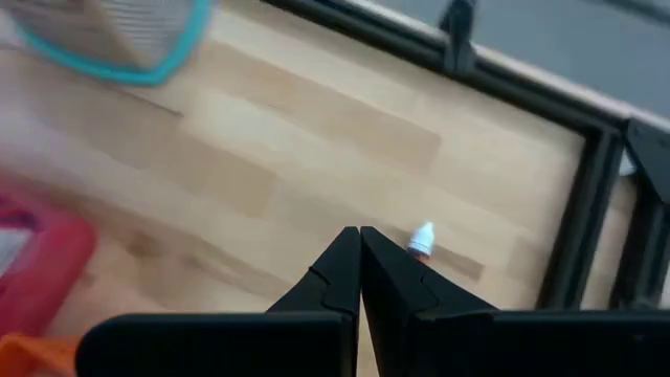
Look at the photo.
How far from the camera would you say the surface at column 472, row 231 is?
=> 27.7 cm
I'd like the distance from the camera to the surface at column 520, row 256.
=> 27.4 cm
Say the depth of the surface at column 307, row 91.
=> 29.7 cm
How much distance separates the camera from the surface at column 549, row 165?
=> 28.9 cm
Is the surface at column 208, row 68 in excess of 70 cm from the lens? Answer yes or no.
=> no
